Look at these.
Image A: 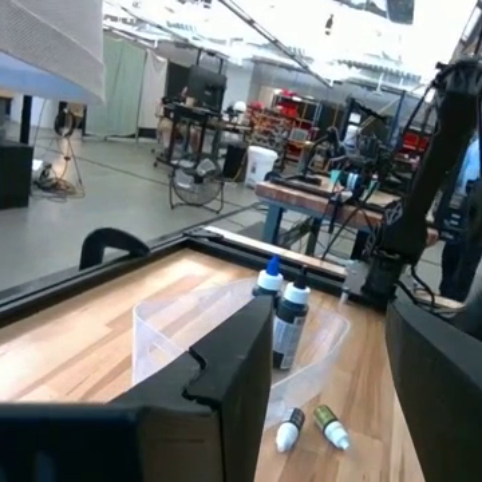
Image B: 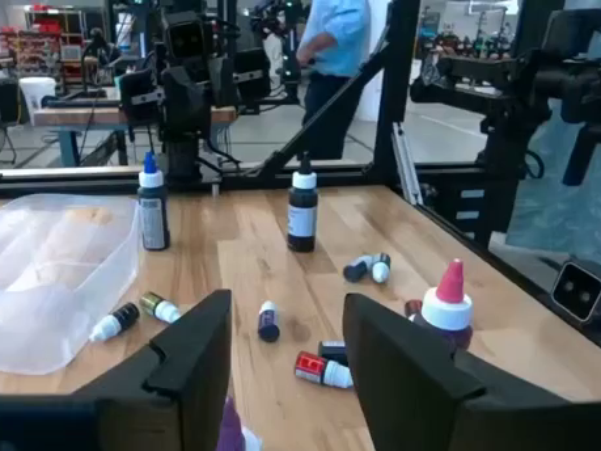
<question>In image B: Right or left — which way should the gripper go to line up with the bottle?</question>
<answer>Left.</answer>
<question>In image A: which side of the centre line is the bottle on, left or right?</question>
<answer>Right.</answer>
